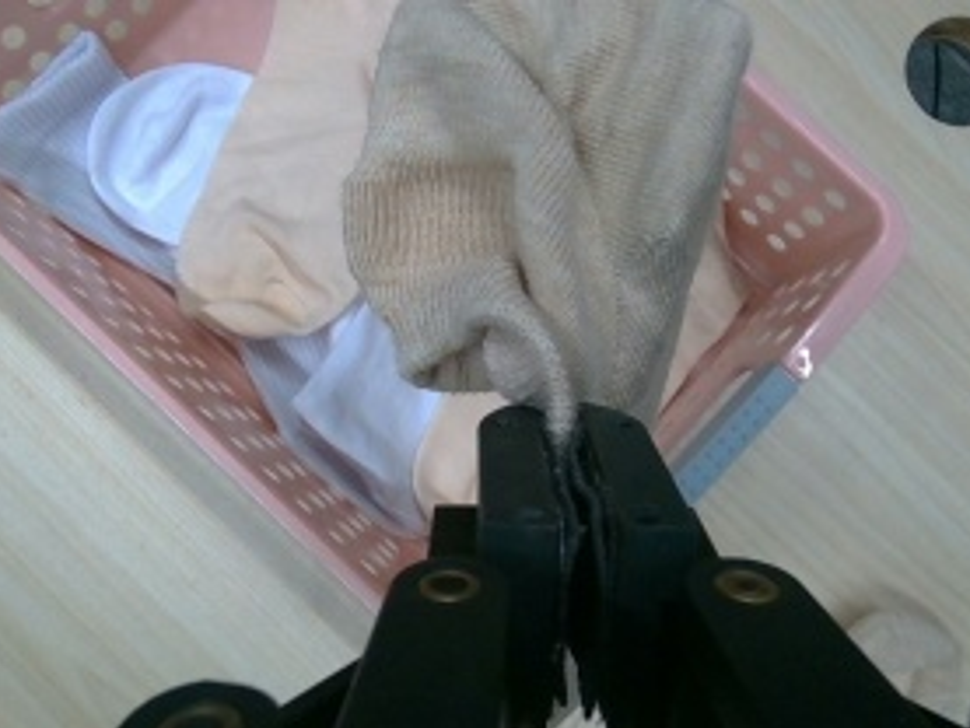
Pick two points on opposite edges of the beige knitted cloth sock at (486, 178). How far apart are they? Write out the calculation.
Actual size ≈ 5.8 cm
Edge pixels: (364, 145), (703, 237)
Size in pixels = √((703 - 364)² + (237 - 145)²) = 351 px
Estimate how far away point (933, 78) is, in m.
0.333
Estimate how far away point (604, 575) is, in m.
0.081
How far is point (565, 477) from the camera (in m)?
0.102
